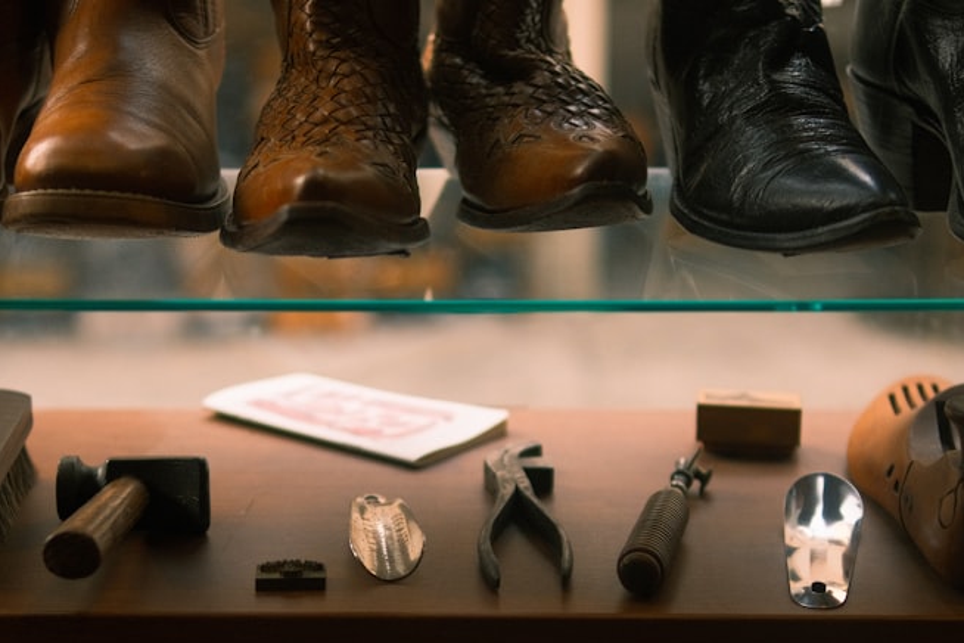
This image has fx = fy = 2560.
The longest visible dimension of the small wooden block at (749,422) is 0.07m.
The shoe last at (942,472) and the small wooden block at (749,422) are 0.22m apart.
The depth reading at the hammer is 1.60m.
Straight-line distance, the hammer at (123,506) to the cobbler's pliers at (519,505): 0.27m.
